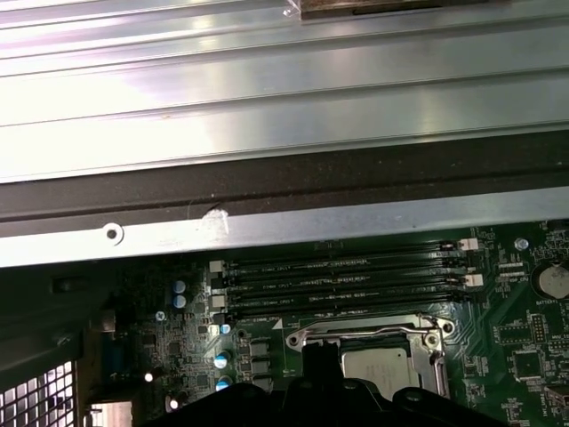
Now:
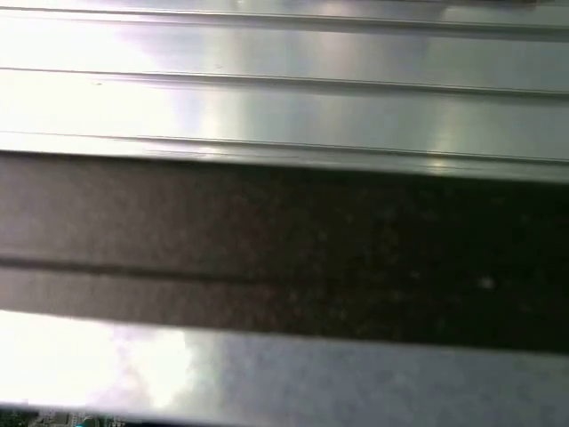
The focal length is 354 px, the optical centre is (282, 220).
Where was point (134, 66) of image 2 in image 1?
[194, 99]
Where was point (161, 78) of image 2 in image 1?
[218, 106]
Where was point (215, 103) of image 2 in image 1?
[266, 119]
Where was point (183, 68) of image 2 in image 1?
[235, 95]
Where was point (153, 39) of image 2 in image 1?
[206, 75]
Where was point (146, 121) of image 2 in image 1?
[212, 142]
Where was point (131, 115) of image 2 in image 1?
[198, 139]
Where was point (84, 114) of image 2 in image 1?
[159, 144]
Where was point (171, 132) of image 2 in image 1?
[234, 148]
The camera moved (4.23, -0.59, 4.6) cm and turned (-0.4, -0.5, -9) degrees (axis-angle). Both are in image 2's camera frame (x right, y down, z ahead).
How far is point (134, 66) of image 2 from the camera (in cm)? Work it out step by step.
Same point in image 1: (194, 99)
Lens distortion: small
Without the rotation = (194, 99) rotated by (0.4, 0.5, 9) degrees = (217, 84)
Disparity in x = 217 - 134 = 83 px
Pixels from centre = 217 - 282 = -65 px
Depth = (focal length * move right - pixels from centre * move ahead) / disparity = (354 * 4.23 - (-65) * 4.6) / 83 = (1497.42 - (-299)) / 83 = 1796.42 / 83 = 21.6 cm
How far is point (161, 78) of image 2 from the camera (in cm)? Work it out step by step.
Same point in image 1: (218, 106)
Lens distortion: small
Without the rotation = (218, 106) rotated by (0.4, 0.5, 9) degrees = (240, 95)
Disparity in x = 240 - 161 = 79 px
Pixels from centre = 240 - 282 = -42 px
Depth = (focal length * move right - pixels from centre * move ahead) / disparity = (354 * 4.23 - (-42) * 4.6) / 79 = (1497.42 - (-193.2)) / 79 = 1690.62 / 79 = 21.4 cm
